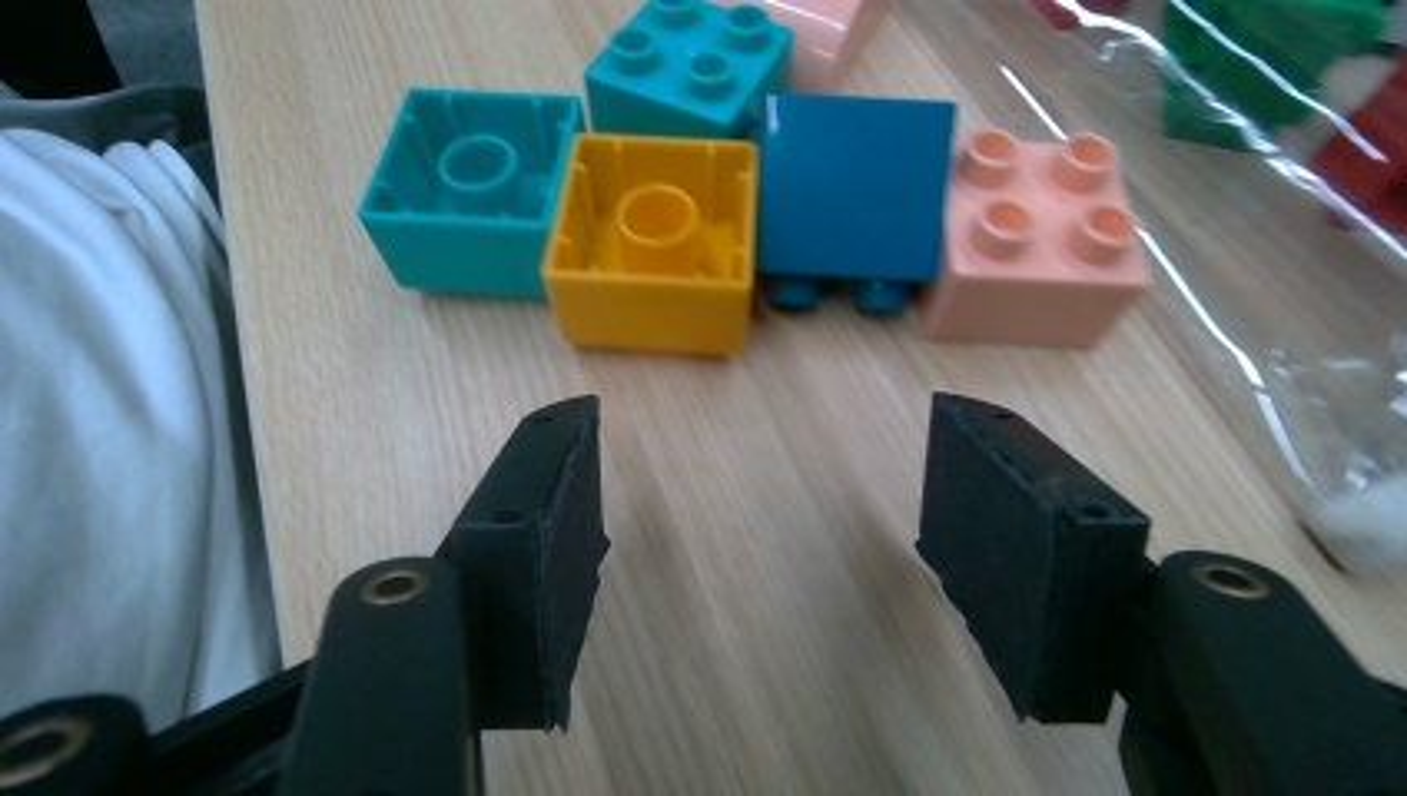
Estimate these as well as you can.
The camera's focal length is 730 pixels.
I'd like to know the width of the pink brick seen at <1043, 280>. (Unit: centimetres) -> 2.9 centimetres
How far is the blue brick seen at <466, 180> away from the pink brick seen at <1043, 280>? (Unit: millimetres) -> 99 millimetres
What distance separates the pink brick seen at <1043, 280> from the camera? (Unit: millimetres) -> 114 millimetres
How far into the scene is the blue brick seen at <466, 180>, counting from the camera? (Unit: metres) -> 0.127 metres
